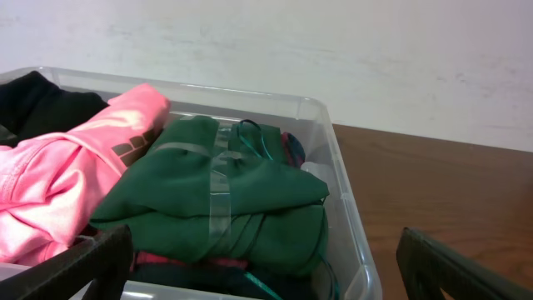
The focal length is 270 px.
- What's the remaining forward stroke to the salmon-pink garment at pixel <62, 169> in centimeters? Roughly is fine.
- 8 centimetres
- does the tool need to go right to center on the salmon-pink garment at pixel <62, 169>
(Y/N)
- N
